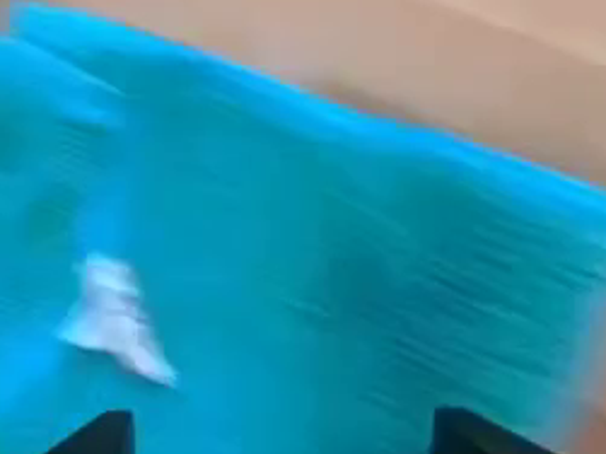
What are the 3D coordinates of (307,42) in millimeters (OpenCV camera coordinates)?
(0, -38, 169)

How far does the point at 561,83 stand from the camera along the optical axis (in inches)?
5.74

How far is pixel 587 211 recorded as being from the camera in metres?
0.126

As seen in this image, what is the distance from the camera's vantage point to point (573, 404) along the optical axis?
14.4 cm

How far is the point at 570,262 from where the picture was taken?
0.127 m

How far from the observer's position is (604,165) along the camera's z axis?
142 mm

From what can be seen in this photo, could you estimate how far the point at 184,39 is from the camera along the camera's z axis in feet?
0.600

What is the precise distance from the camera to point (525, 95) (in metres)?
0.149

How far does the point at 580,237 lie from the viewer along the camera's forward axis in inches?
4.95

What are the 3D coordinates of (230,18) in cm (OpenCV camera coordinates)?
(-1.7, -4.6, 17.7)

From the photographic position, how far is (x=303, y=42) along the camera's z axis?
0.169 metres
